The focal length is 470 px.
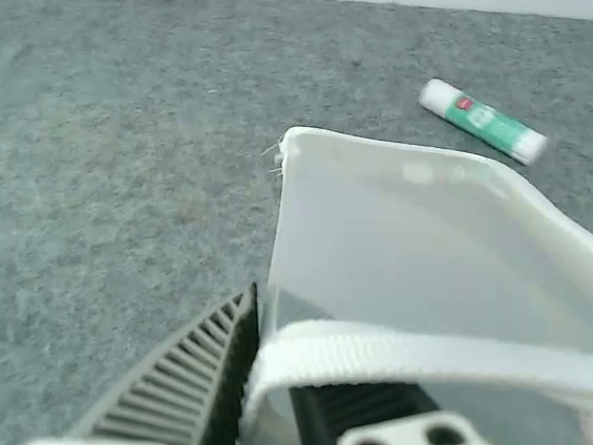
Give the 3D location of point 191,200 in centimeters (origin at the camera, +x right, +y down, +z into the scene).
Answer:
(-6.4, -1.3, 29.0)

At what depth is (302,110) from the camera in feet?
1.106

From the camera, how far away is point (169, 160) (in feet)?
1.031

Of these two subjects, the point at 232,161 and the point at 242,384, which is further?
the point at 232,161

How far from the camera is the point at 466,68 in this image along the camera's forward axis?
1.102 ft

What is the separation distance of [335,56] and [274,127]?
8.6 centimetres

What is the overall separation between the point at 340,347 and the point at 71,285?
19.8 centimetres

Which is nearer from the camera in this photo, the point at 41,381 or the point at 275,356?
the point at 275,356

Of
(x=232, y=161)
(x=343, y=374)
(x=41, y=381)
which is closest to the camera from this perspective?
(x=343, y=374)

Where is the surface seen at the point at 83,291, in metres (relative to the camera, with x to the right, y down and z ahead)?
(-0.109, 0.035, 0.246)

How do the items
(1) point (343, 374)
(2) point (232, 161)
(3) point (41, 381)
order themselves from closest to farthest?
1. (1) point (343, 374)
2. (3) point (41, 381)
3. (2) point (232, 161)

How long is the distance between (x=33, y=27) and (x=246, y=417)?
1.341ft

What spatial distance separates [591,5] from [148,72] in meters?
0.354

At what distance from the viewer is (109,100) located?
350 mm

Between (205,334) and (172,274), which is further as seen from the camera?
(172,274)

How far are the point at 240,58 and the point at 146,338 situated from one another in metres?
0.231

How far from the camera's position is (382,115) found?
1.087 feet

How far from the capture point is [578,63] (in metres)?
0.328

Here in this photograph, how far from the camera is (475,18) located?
369 millimetres

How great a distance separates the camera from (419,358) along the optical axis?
0.305 ft

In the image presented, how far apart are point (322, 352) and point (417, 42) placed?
1.085 feet

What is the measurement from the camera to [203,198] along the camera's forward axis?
0.291 m

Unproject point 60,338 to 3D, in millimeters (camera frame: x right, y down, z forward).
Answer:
(-110, 54, 225)
